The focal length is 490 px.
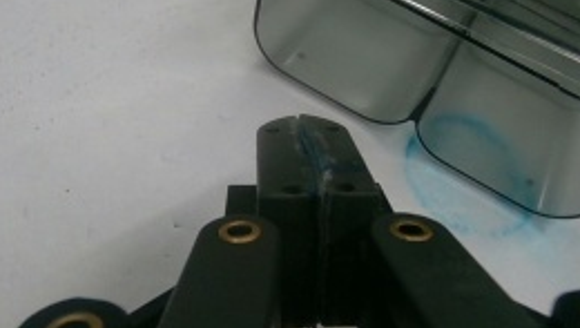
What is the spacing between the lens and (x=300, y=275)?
86mm

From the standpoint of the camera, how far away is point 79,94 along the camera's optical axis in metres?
0.15

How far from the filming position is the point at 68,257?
0.12m

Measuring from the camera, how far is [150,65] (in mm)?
160

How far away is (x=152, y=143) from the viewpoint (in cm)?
14.3

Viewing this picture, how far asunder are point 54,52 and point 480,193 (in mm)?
145

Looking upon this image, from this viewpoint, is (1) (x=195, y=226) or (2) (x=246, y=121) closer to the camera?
(1) (x=195, y=226)

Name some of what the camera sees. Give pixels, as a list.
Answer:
- blue ring stain (471, 172)

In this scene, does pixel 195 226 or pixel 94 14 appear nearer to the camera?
pixel 195 226

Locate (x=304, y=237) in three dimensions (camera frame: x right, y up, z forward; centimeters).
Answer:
(0.2, -1.3, 8.5)

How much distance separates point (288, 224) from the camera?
0.277ft

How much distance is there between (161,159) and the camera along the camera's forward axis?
0.461 feet

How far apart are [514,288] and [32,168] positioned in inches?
5.54

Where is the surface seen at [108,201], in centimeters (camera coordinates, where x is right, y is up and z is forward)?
(-4.9, -1.0, 12.9)

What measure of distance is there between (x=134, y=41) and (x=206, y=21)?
28 mm

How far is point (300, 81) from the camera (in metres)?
0.17

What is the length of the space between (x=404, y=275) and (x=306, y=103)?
0.10 metres

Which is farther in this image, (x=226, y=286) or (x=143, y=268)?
(x=143, y=268)
